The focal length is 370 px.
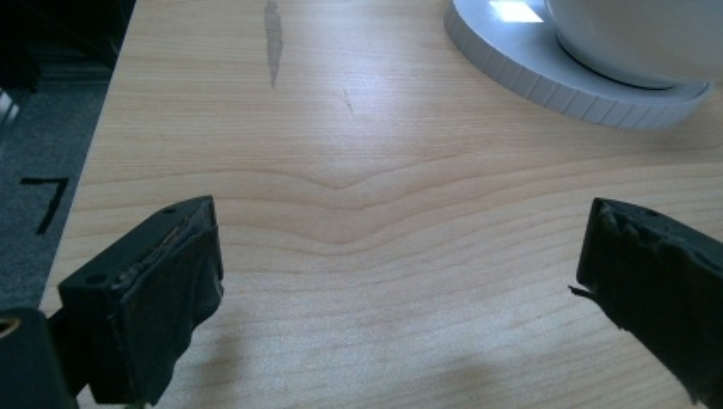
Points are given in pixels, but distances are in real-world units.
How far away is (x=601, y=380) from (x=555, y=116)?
0.441 feet

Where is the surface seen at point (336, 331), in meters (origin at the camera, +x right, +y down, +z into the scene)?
(-0.007, 0.038, 0.110)

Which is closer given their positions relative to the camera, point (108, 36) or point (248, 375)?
point (248, 375)

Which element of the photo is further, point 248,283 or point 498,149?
point 498,149

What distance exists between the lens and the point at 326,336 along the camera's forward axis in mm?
108

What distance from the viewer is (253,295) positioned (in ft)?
0.370

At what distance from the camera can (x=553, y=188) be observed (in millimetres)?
160

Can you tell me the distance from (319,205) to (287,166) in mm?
23

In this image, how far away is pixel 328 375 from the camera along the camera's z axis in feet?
0.335

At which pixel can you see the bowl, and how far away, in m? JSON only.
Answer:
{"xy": [633, 38], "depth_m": 0.174}

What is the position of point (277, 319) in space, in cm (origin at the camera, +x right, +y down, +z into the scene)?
(-2.5, 3.4, 10.9)

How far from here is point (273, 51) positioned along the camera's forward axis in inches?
7.64

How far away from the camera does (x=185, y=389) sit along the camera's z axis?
95 mm

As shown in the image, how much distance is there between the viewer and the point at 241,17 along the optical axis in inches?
8.18

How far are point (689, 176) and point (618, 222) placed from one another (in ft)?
0.490

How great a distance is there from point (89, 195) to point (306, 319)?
0.284ft

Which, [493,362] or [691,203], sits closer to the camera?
[493,362]

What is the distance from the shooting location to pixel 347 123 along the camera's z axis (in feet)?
0.550
